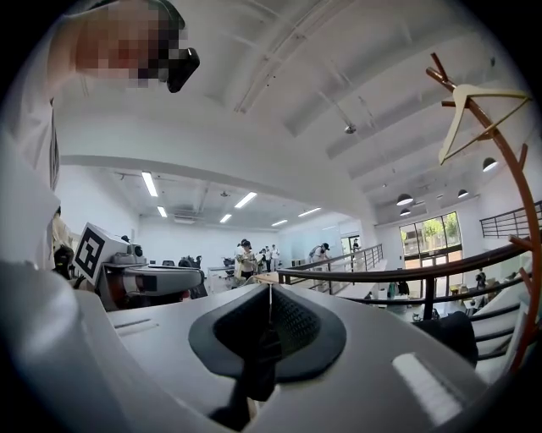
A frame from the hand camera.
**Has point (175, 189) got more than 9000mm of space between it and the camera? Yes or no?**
No

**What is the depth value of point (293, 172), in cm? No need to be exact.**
That's 220cm.

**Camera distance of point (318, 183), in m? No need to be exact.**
The depth is 2.68m.

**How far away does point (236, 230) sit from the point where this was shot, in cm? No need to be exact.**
I'd estimate 683cm.

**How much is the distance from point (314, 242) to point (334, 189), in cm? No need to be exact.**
Straight line: 338cm.

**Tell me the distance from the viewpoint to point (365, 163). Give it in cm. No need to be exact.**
I'd estimate 365cm.

